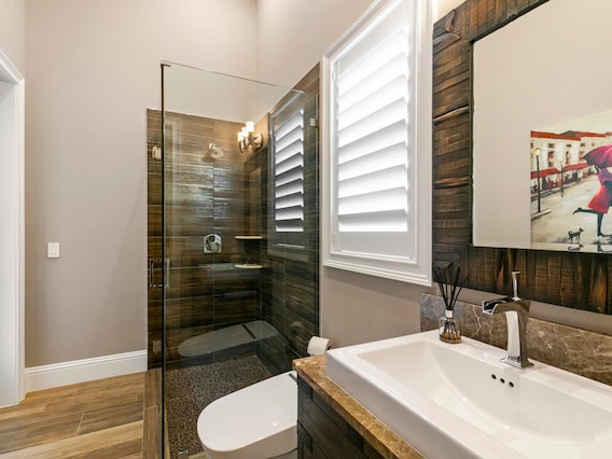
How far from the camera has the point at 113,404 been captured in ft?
7.55

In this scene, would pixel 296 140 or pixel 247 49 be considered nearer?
pixel 296 140

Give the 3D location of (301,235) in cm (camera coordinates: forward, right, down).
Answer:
(220, -3, 4)

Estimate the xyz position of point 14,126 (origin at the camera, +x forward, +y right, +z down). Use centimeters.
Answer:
(224, -207, -73)

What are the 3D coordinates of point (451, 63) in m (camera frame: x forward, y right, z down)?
(1.16, 0.52, -0.60)

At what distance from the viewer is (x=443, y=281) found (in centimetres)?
117

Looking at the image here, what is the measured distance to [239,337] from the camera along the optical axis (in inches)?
92.8

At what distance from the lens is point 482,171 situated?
108 centimetres

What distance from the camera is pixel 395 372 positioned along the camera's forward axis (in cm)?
101

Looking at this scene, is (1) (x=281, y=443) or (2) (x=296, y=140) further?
(2) (x=296, y=140)

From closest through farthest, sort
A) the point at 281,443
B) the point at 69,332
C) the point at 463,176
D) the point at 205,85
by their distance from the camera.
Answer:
the point at 463,176 < the point at 281,443 < the point at 205,85 < the point at 69,332

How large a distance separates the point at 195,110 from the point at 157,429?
2125 mm

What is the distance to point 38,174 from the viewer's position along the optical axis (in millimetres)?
2492

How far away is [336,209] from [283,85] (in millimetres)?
1301

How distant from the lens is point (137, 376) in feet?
9.00

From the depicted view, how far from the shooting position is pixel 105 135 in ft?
8.82

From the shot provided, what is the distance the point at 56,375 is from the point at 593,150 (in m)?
3.50

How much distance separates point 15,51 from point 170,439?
9.36ft

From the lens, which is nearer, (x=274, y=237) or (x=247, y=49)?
(x=274, y=237)

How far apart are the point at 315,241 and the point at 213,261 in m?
0.76

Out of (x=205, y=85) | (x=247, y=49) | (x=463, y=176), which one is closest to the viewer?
(x=463, y=176)

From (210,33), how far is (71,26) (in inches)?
44.5

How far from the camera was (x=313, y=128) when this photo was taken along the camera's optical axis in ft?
6.84
